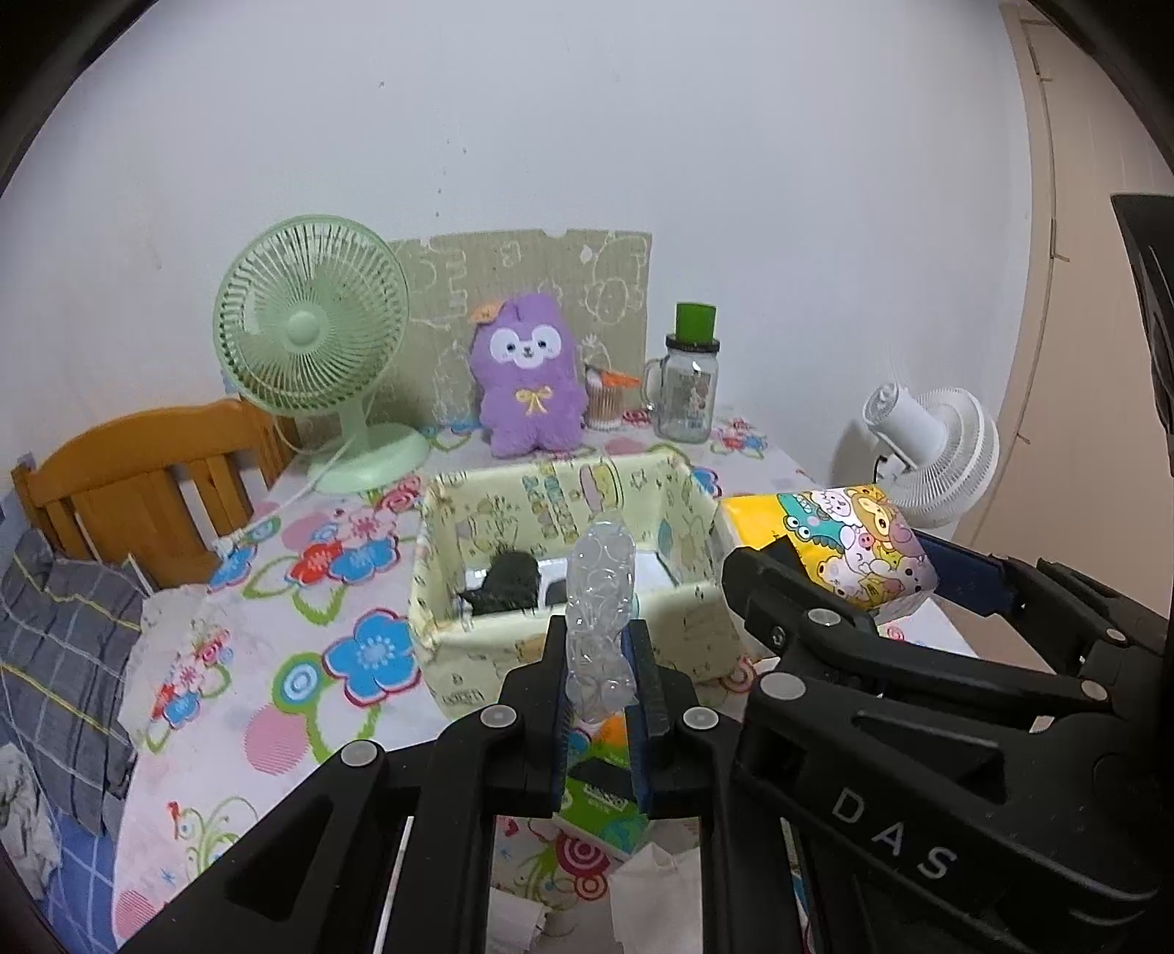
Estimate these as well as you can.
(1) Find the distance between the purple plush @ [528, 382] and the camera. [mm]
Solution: roughly 533 millimeters
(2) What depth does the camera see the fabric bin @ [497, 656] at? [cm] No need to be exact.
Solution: roughly 21 centimeters
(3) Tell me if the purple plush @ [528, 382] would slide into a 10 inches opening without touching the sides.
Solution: yes
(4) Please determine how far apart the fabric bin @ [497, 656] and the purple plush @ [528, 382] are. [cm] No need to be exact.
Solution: roughly 39 centimeters
